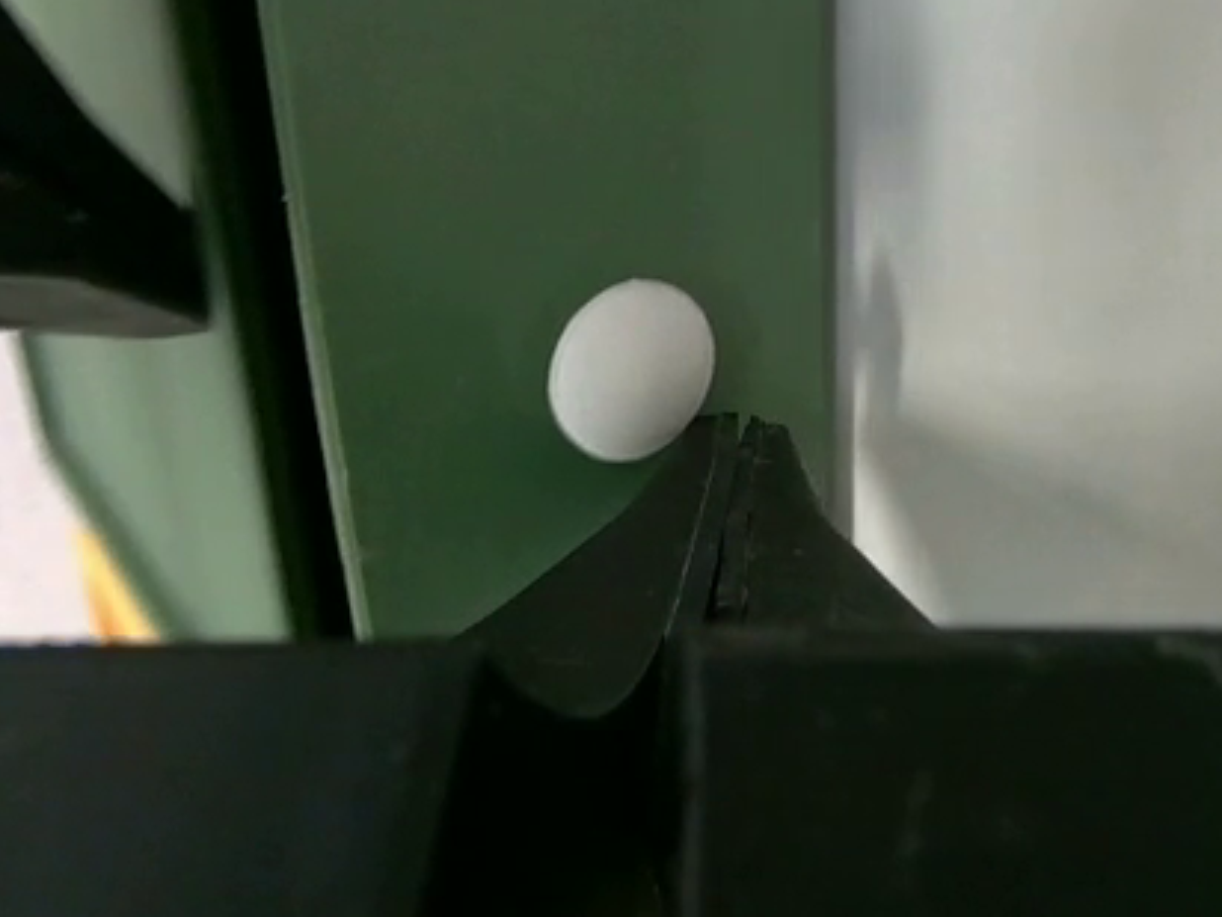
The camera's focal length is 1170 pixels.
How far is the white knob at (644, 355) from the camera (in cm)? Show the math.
True size ≈ 2.2 cm
Endpoints: (565, 435), (695, 305)
Size in the image = √((695 − 565)² + (435 − 305)²) = 184 px
Depth = focal length × true size ÷ size in the image = 1170 × 2.2 ÷ 184 = 14.0 cm
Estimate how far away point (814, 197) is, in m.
0.152
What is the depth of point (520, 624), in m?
0.082
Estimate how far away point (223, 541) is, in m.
0.173
